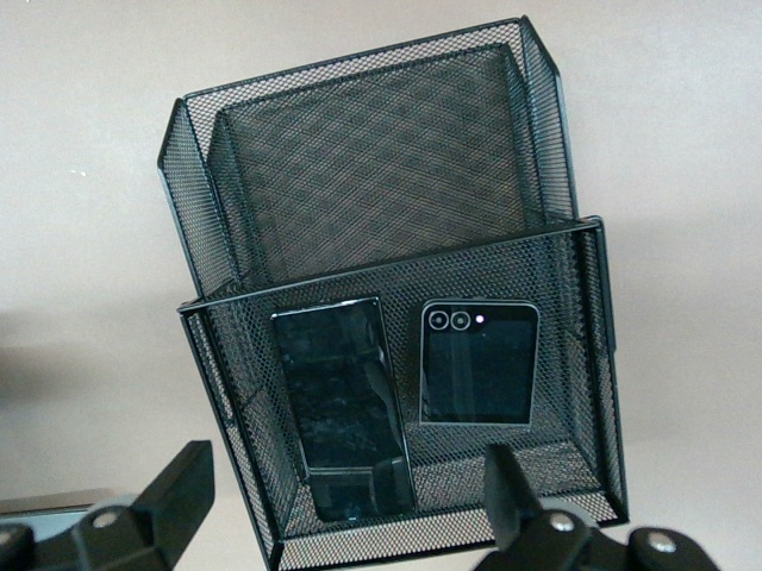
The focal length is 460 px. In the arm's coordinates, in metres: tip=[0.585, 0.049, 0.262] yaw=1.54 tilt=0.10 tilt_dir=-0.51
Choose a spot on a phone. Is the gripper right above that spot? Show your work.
Phone: pixel (478, 344)
Going straight down, the gripper lands at: (373, 343)
Gap right in the image ≈ 0.064 m
Gap up in the image ≈ 0.000 m
Image right, in the arm's axes = (cos(yaw), sin(yaw)) = (cos(1.54), sin(1.54)) = (0.031, 1.000)
Image up, in the arm's axes = (-sin(yaw), cos(yaw)) = (-1.000, 0.031)
Move = gap right * image right + gap up * image up = 0.064 * (0.031, 1.000) + 0.000 * (-1.000, 0.031) = (0.002, 0.064) m
New position = tip + move = (0.585, 0.049) + (0.002, 0.064) = (0.587, 0.113) m
Distance to move = sqrt(0.002^2 + 0.064^2) = 0.064 m
Lined up (within 0.02 m)? 0.064 >= 0.02, so no
